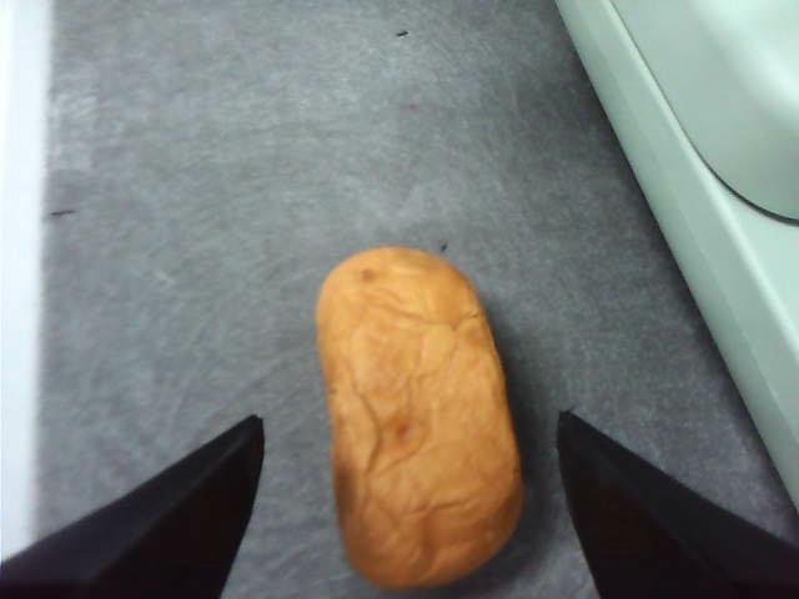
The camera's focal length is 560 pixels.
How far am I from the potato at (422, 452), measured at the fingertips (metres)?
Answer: 0.010 metres.
